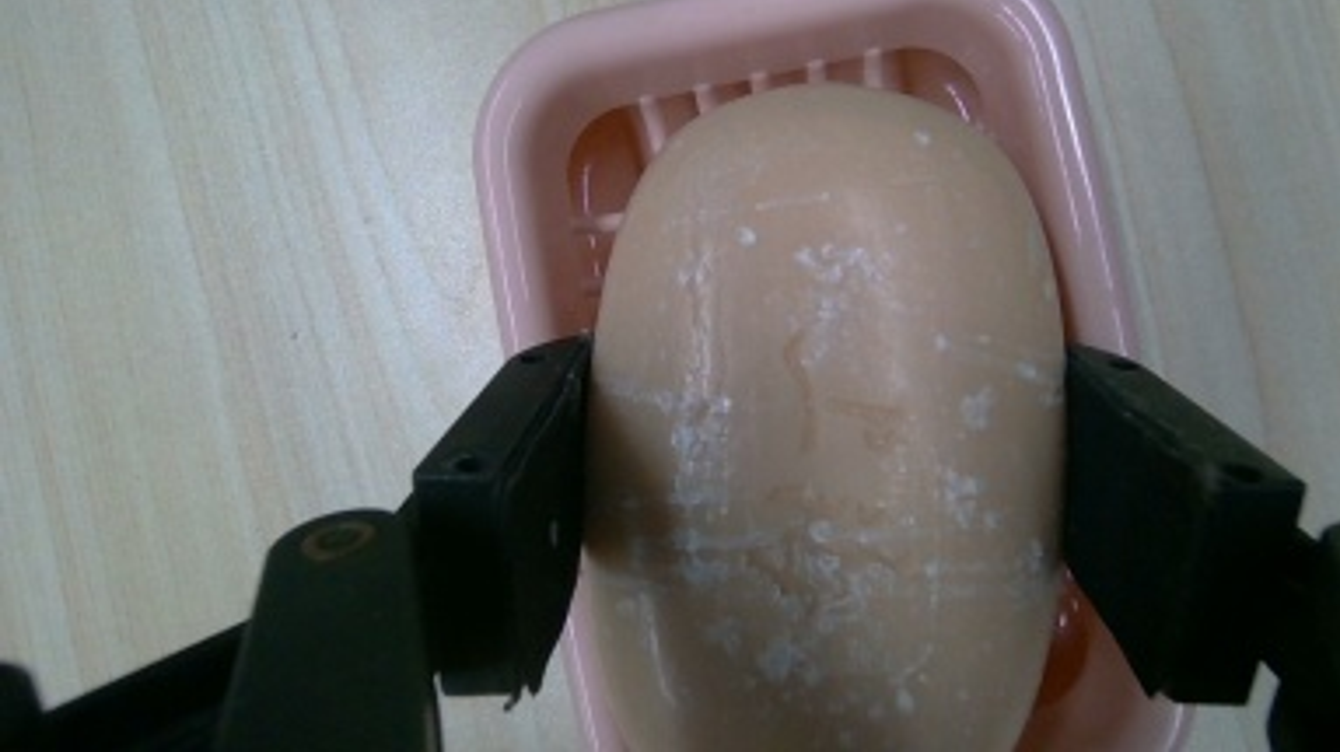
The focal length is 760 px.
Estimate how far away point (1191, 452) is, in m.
0.067
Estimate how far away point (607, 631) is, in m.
0.081
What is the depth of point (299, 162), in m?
0.143
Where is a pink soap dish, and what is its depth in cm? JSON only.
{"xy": [914, 19], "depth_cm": 10.6}
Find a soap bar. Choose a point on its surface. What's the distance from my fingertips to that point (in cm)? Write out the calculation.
Where the fingertips would meet: at (800, 376), depth ≈ 11.2 cm
Soap bar: at (827, 417), depth ≈ 7.2 cm
Forward = object depth − fingertip depth = 7.2 − 11.2 = -4.0 cm
Right of the fingertips ≈ -0.1 cm
Down from the fingertips ≈ 0.2 cm
Distance = √(forward² + right² + down²) = √((-4.0)² + (-0.1)² + 0.2²) = 4.0 cm
